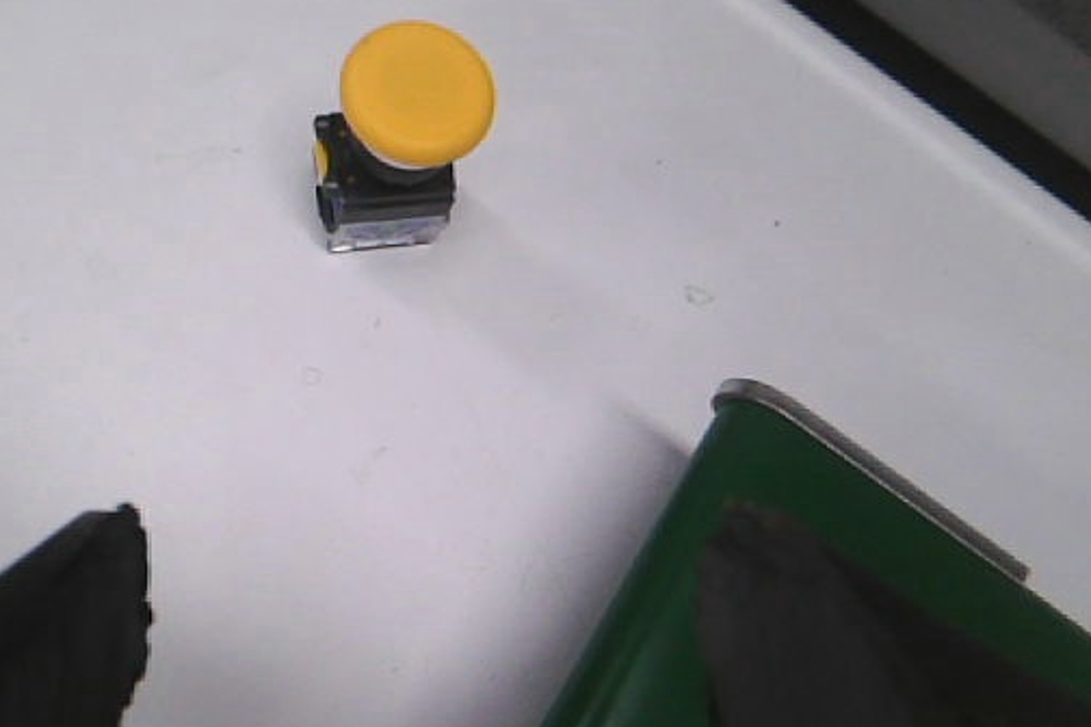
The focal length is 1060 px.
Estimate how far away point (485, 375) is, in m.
0.32
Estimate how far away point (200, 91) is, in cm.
32.3
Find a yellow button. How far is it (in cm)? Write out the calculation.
Position in the image: (416, 85)
Edge pixels: (362, 40), (471, 148)
Size in pixels = √((471 - 362)² + (148 - 40)²) = 153 px
True size ≈ 3.7 cm
Depth = focal length × true size / size in pixels = 1060 × 3.7 / 153 = 25.6 cm
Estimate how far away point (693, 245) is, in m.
0.34
